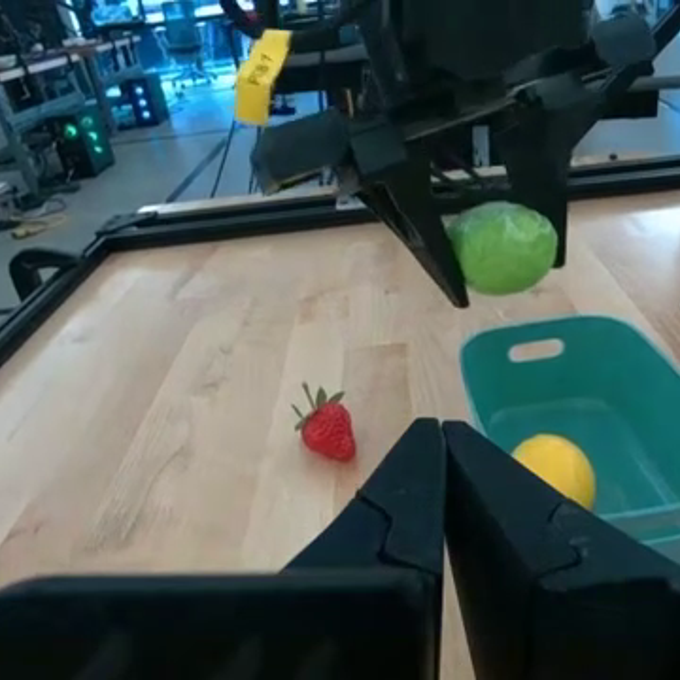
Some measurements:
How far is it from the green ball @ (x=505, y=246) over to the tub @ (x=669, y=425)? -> 5.3 in
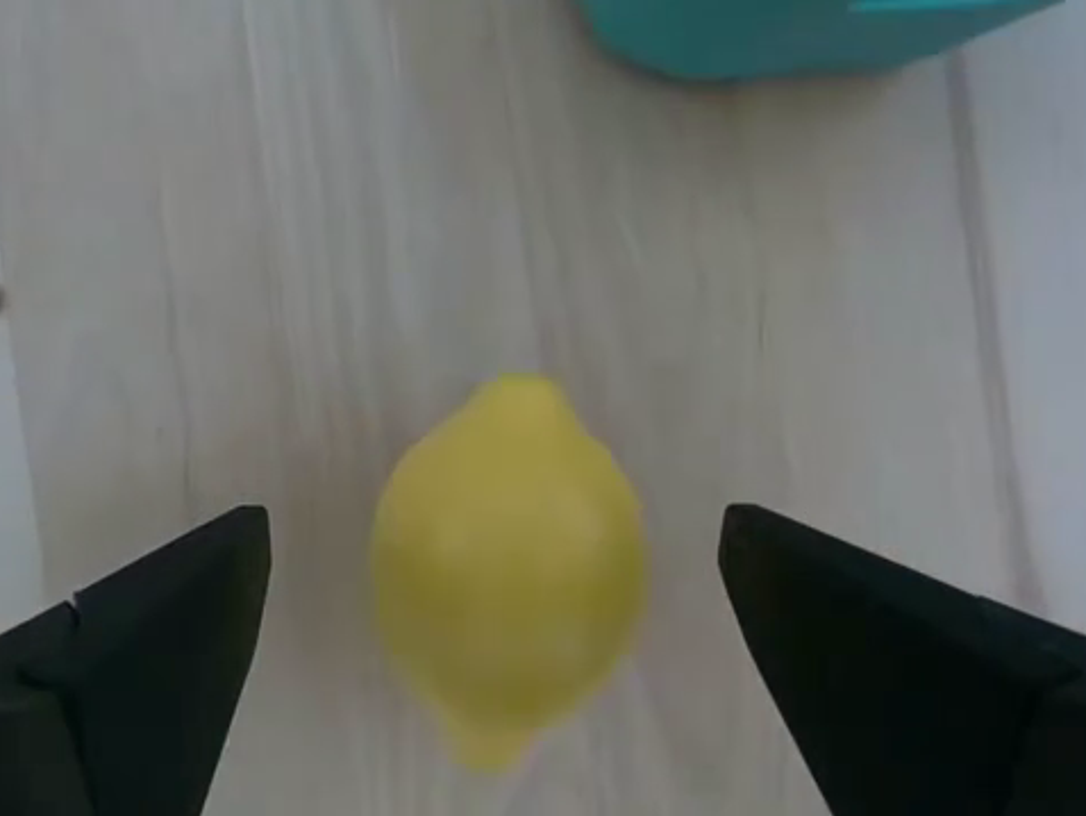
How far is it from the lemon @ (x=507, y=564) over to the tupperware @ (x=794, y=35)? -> 3.8 in
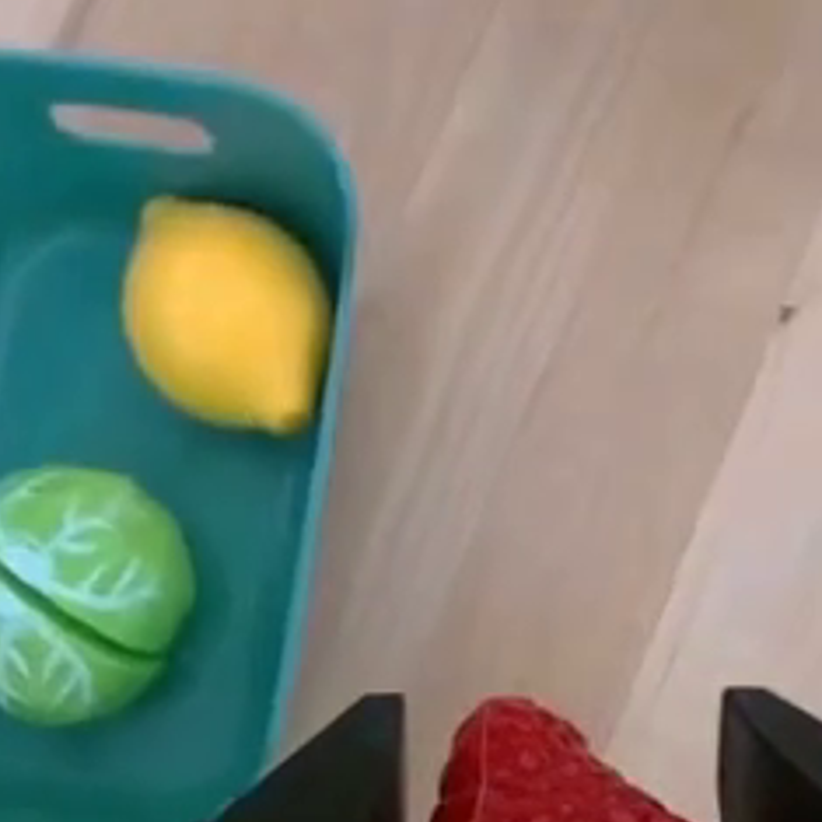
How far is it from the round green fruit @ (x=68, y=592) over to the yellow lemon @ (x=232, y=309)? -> 2.6 in
